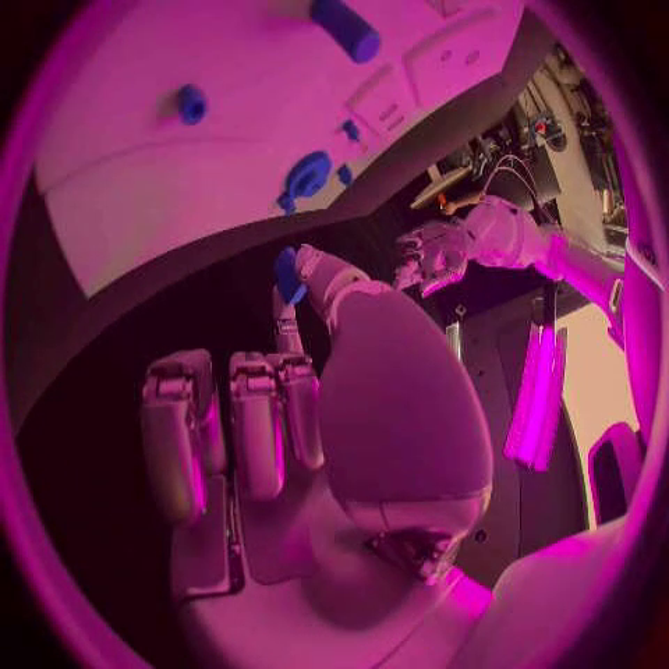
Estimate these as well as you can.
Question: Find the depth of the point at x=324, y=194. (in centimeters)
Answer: Looks like 29.1 cm.

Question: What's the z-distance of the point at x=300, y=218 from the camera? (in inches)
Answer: That's 13.4 in.

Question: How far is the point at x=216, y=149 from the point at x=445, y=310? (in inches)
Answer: About 119.7 in, straight-line.

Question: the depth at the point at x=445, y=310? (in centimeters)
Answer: About 251.8 cm from the camera.

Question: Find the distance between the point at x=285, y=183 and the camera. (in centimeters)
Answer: About 19.3 cm from the camera.

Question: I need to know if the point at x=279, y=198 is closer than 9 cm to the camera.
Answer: no

